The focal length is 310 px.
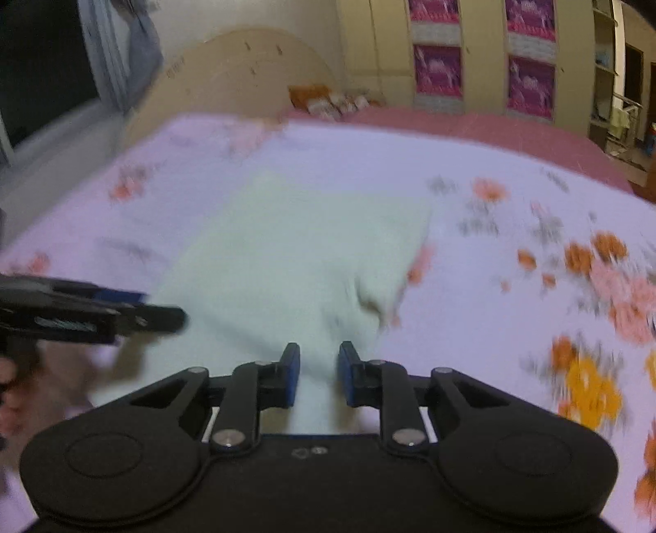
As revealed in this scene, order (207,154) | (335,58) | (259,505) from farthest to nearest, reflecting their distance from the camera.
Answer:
(335,58)
(207,154)
(259,505)

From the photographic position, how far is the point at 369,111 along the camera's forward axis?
1.820 meters

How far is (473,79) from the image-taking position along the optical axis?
5.860 ft

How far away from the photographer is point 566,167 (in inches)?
36.70

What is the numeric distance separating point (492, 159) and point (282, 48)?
1.717m

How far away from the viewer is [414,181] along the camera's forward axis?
0.347 meters

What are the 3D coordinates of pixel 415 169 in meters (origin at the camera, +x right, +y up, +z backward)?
(0.123, 0.146, -0.370)

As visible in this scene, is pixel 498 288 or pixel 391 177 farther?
pixel 391 177

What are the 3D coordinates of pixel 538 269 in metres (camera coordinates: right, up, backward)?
(0.193, 0.009, -0.222)

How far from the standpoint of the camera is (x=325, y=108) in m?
1.660

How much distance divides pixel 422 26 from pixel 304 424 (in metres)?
2.664

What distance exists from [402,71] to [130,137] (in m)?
2.118

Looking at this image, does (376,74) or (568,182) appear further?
(376,74)

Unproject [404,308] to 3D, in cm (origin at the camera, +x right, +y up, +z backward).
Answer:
(6.0, -2.1, -21.7)

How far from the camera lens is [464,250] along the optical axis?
0.251 m

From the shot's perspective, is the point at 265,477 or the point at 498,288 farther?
the point at 498,288

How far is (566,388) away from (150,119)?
1416mm

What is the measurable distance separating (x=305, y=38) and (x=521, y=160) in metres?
2.004

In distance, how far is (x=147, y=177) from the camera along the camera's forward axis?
0.486 m

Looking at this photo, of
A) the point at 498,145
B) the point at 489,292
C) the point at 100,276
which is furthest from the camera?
the point at 498,145

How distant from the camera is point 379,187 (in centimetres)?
34.5

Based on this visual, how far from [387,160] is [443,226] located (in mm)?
164

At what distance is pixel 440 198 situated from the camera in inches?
12.43
